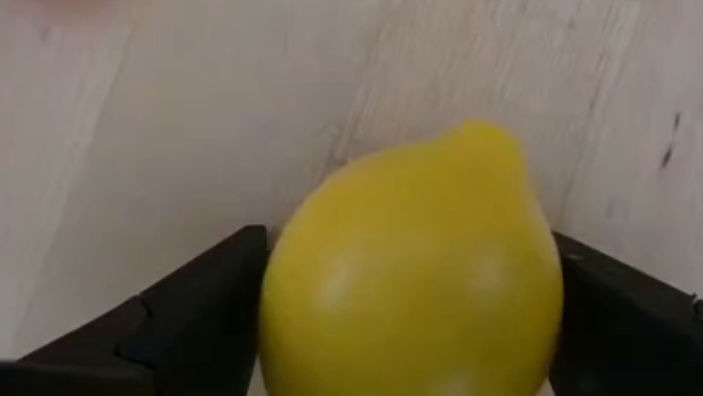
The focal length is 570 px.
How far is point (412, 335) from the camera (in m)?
0.07
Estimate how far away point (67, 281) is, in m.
0.11
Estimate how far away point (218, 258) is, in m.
0.09
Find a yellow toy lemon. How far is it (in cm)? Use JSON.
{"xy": [412, 288], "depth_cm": 7.1}
